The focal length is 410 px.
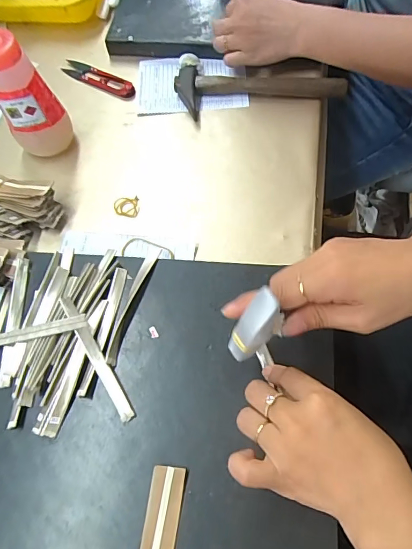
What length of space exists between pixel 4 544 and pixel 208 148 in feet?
1.421

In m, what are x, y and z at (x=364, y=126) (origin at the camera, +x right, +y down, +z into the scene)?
(0.244, -0.227, 0.614)

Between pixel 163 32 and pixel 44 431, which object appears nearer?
pixel 44 431

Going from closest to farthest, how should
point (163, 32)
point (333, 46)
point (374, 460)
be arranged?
point (374, 460), point (333, 46), point (163, 32)

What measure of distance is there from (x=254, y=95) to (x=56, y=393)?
1.367ft

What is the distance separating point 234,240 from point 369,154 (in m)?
0.335

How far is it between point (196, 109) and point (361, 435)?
0.429m

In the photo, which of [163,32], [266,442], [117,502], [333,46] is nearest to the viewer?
[266,442]

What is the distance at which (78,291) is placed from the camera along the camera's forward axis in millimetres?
391

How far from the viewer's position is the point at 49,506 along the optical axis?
1.051 feet

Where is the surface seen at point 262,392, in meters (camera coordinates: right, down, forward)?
(0.041, 0.084, 0.286)

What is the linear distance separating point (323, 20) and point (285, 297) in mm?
351

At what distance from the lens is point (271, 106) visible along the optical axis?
20.64 inches

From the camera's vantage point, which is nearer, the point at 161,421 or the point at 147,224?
the point at 161,421

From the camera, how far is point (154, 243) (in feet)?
1.445

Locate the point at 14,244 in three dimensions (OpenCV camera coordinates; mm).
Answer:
(-194, -30, 441)

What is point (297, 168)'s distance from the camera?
478 millimetres

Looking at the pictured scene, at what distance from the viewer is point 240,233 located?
0.440m

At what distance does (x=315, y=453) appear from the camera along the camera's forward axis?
0.251 m

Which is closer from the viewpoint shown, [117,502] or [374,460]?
[374,460]

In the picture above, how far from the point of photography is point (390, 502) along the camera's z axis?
0.766ft

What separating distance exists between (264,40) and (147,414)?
1.417 feet

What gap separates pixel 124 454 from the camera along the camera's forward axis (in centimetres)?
33.1
